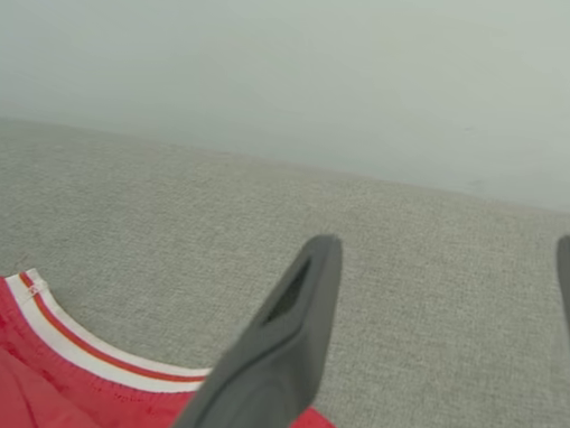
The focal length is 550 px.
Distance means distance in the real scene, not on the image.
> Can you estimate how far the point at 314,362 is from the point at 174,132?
69.0 centimetres
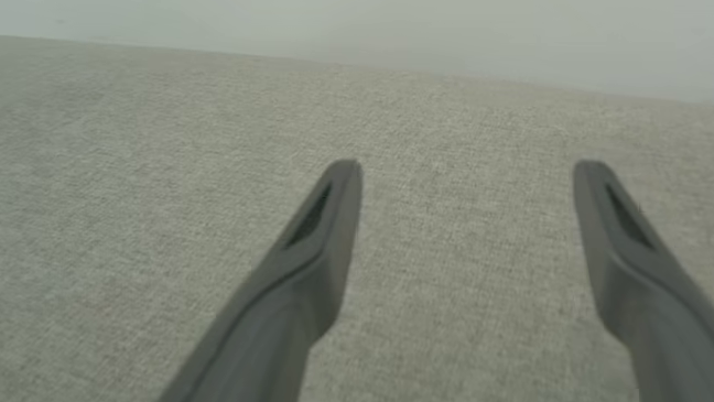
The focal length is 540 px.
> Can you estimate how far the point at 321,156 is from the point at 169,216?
6.3 centimetres
